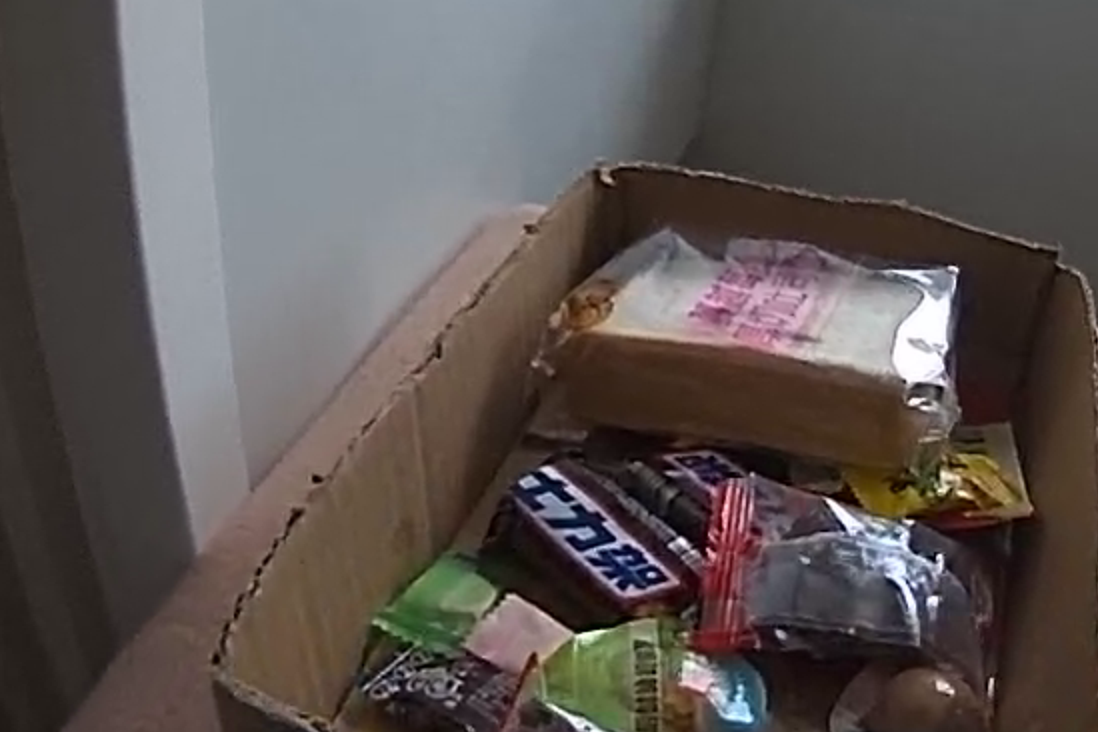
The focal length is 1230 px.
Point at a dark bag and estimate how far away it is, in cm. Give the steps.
Location: (849, 595)
Opposite edges: (707, 560), (973, 586)
Size in the image = sqrt((973 - 707)^2 + (586 - 560)^2) = 267 px
Physical size: about 6.8 cm
Depth = focal length * physical size / size in the image = 1230 * 6.8 / 267 = 31.3 cm
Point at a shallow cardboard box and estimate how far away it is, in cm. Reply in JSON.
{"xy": [1029, 515], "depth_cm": 34.3}
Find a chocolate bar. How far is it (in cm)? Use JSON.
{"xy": [599, 539], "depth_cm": 31.7}
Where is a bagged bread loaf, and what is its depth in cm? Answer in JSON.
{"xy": [759, 335], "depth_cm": 34.6}
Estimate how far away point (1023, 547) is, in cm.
34.3
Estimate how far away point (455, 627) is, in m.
0.30
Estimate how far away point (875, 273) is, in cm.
38.6
